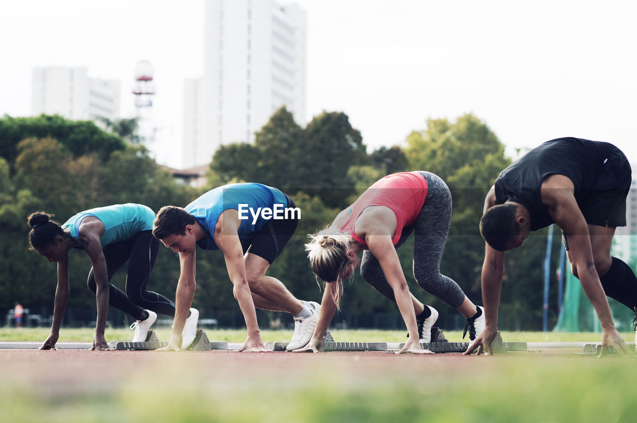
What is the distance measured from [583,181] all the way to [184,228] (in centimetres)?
322

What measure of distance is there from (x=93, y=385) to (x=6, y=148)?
5017cm

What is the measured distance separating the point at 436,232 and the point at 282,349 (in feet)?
5.84

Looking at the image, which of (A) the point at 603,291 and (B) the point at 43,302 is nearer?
(A) the point at 603,291

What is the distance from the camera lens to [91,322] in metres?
42.2

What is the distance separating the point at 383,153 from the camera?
57406 millimetres

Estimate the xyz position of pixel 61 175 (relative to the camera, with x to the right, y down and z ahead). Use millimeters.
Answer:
(-15049, -2116, 43812)

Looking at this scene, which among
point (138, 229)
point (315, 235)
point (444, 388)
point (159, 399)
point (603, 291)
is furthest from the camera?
point (138, 229)

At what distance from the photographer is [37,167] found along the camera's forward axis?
4366 cm

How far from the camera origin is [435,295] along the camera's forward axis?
22.1 ft

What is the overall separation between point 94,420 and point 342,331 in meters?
19.3

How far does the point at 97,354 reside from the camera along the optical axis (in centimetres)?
528

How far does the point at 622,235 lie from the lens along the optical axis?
114 ft

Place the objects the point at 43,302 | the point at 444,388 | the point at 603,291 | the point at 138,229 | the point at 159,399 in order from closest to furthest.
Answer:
the point at 159,399, the point at 444,388, the point at 603,291, the point at 138,229, the point at 43,302

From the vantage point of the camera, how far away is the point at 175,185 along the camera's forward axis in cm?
4866

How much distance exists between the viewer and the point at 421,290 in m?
45.1

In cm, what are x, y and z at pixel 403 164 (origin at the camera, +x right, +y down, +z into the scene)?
(627, -344, 5522)

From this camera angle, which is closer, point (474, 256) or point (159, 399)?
point (159, 399)

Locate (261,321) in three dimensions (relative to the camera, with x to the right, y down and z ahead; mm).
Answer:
(-3646, 6992, 47375)

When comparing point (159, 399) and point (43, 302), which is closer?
point (159, 399)

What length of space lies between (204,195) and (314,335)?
1742 millimetres

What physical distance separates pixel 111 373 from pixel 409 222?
4017mm

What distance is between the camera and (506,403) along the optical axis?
1.81m
